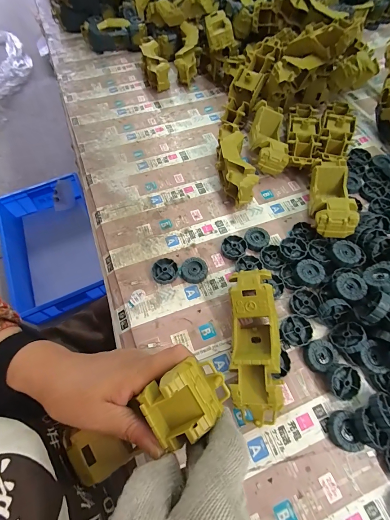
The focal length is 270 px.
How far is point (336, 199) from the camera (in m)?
0.392
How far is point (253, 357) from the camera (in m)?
0.292
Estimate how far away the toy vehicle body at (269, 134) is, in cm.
50.7
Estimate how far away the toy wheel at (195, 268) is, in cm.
39.5
